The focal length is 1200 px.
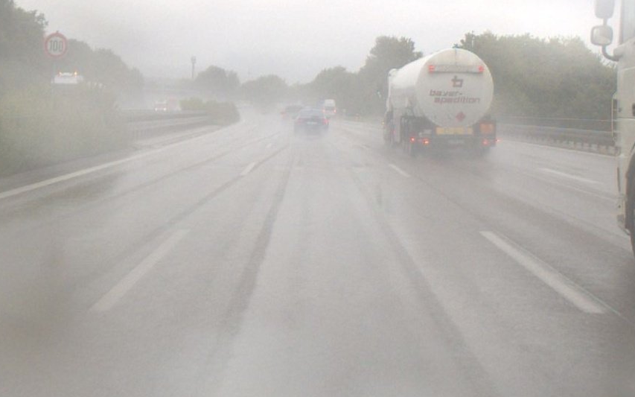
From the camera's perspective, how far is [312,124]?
59056 mm

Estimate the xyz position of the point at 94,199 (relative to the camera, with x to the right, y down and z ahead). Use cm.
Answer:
(-664, 0, 3607)

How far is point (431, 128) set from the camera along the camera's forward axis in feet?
118

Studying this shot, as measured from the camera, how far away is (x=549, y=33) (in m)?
35.4

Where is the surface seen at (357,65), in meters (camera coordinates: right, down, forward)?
(1.21, -3.82, 35.89)

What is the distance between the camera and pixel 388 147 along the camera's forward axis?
36009mm

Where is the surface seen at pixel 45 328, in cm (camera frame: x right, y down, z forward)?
(-795, 362, 3587)

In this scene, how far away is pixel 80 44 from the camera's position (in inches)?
1405

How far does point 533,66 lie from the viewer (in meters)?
35.4

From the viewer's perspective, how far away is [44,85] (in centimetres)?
3568

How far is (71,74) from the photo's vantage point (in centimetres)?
3574

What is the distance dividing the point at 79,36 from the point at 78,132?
272 centimetres

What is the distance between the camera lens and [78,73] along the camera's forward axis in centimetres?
3584
